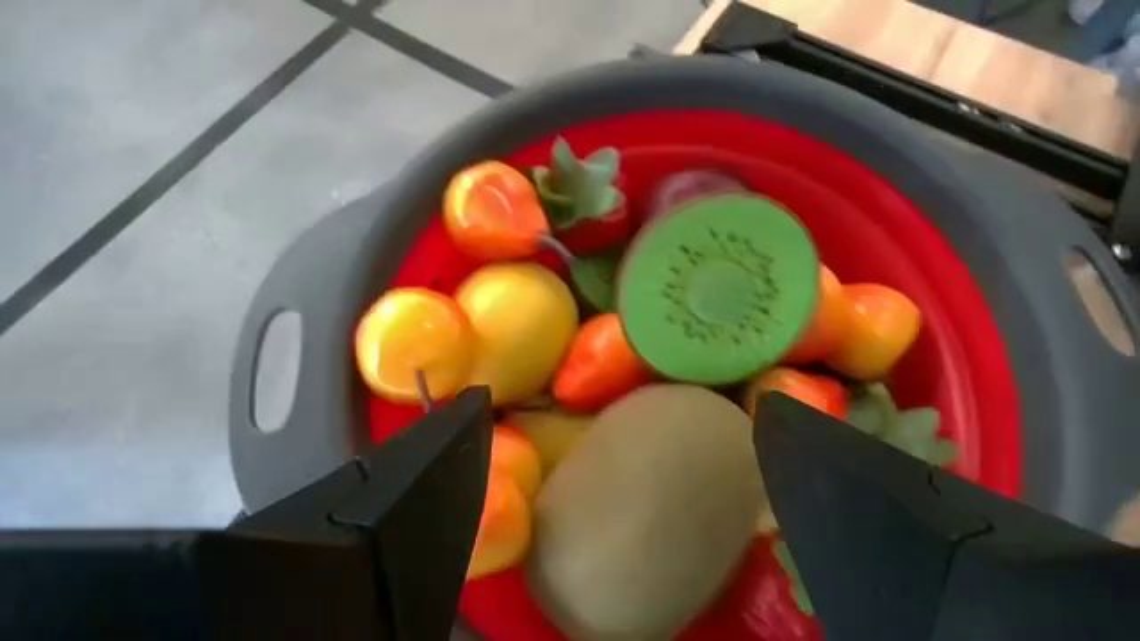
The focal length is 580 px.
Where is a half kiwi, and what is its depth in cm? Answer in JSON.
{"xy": [716, 291], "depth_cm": 14.3}
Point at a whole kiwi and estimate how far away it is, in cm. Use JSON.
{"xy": [645, 490], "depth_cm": 12.9}
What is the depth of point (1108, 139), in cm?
43.9
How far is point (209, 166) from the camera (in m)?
1.501
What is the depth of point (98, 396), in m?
1.243
